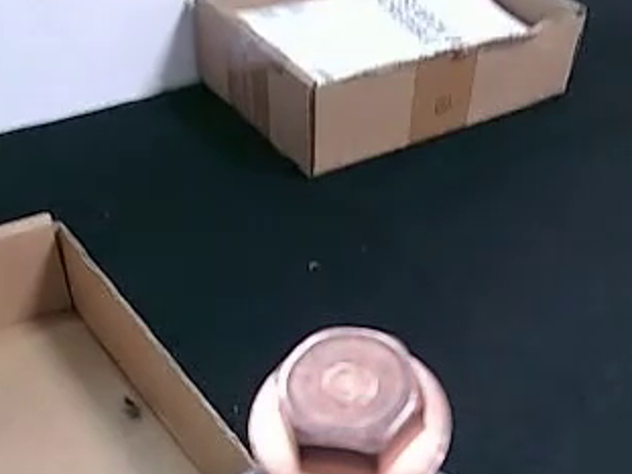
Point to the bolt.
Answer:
(346,413)

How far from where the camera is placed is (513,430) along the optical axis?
35.4cm

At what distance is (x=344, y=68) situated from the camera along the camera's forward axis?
19.56 inches

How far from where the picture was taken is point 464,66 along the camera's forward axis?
0.520 meters

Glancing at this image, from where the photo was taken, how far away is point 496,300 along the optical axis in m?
0.420

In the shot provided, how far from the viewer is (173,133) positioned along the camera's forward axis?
1.664 feet

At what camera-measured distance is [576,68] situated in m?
0.631

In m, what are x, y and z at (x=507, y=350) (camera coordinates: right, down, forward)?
(0.082, 0.049, 0.392)

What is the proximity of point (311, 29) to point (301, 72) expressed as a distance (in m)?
0.072

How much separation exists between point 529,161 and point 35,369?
29.6cm

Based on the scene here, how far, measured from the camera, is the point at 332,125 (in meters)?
0.474

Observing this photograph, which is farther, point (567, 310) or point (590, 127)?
point (590, 127)

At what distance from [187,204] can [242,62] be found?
94mm

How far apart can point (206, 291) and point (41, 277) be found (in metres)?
0.067

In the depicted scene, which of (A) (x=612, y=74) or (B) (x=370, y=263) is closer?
(B) (x=370, y=263)

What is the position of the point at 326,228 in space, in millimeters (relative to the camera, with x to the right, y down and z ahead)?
(5, -4, 451)

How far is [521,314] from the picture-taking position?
414 millimetres
